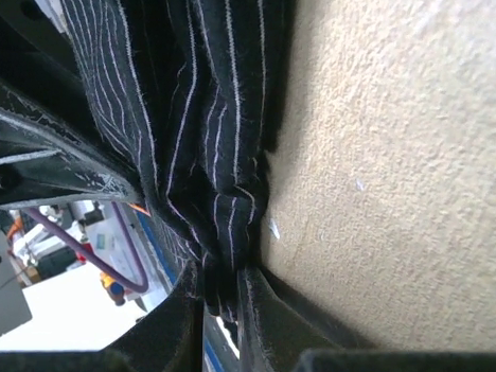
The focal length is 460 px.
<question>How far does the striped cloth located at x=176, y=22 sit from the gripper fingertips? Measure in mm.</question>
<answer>about 78 millimeters</answer>
